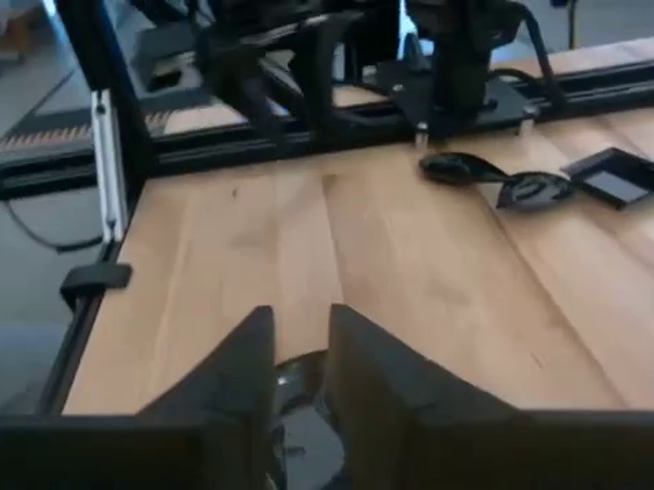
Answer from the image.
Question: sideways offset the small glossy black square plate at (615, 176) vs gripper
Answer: Right: 28.5 centimetres

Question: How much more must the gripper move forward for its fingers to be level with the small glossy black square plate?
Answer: 27.0 centimetres

